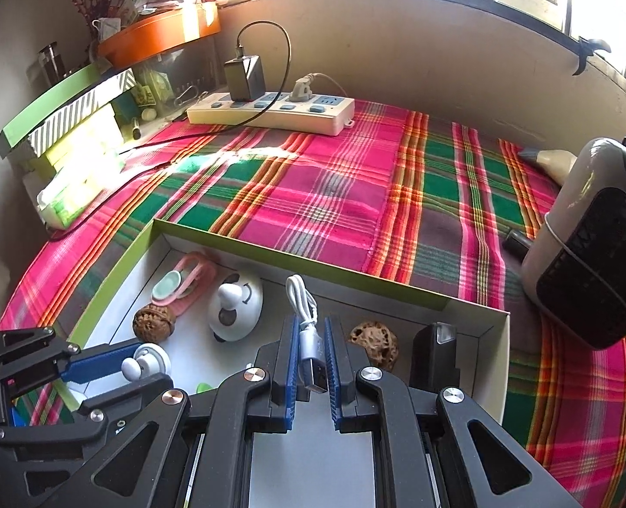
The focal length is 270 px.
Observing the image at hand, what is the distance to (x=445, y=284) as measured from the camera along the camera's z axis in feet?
0.54

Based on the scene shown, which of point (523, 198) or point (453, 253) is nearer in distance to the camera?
point (453, 253)

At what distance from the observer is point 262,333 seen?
0.15 meters

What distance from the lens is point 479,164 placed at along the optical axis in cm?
25.4

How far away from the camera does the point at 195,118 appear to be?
35.1cm

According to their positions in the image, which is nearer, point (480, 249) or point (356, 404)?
point (356, 404)

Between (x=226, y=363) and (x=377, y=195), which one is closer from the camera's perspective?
(x=226, y=363)

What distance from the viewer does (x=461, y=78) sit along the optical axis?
0.31 metres

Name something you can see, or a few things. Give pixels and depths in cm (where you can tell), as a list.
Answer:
- white USB cable [306,324]
- tissue pack [81,169]
- small heater [592,242]
- black block [433,354]: 11.1 cm

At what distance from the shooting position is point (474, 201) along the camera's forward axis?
21.6 cm

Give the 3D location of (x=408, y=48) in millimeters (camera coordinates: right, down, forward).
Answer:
(154, -330, 314)

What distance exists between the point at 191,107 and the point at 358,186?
0.32 metres

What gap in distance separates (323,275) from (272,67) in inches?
19.08

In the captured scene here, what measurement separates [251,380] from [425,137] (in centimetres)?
32.6

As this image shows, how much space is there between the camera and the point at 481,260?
0.17 m

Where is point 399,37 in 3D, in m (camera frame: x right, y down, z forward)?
(0.141, -0.346, 0.306)

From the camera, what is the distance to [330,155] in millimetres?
262

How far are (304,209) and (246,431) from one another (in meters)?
0.18
